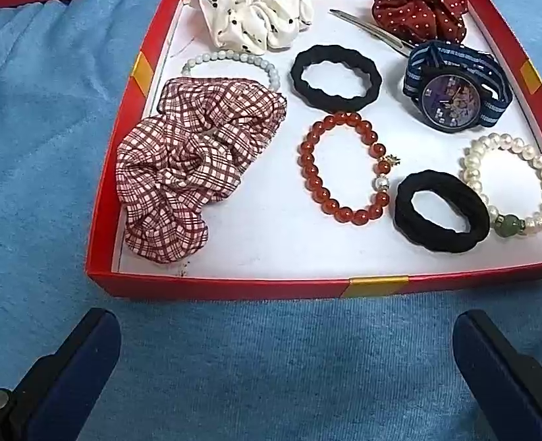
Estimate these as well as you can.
Prompt: From where this photo was taken, how far away is the watch near (456, 85) in centimeters?
Response: Maybe 20.0 cm.

Prompt: Depth of the red tray near (344, 286) from the viewer in centimeters?
Response: Somewhere near 16.4 cm.

Prompt: Is the spot at (527, 134) more than 29 cm from where the picture was taken?
Response: nope

Prompt: What's the camera's distance to the spot at (206, 273) in centimeters?
Response: The spot at (206, 273) sits about 19.0 cm away.

